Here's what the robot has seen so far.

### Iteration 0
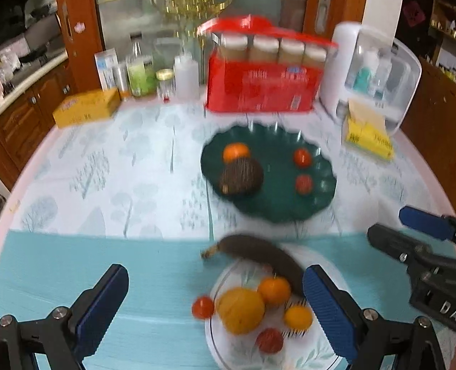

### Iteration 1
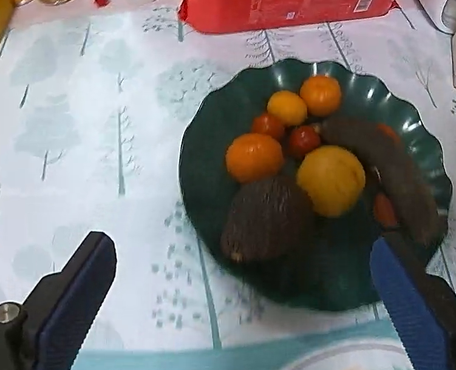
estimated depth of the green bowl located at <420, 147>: 32 centimeters.
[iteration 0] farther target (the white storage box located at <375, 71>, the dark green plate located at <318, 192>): The white storage box.
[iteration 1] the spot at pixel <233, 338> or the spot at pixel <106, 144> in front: The spot at pixel <233, 338>.
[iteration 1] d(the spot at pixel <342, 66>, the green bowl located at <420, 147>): 11 centimeters.
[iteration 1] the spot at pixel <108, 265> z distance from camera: 11 centimeters.
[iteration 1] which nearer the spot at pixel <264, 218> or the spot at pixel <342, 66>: The spot at pixel <264, 218>.
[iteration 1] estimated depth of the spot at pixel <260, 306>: 28 centimeters.
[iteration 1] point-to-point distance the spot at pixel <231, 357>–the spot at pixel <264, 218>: 11 centimeters.
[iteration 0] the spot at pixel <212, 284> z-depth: 26 centimeters.
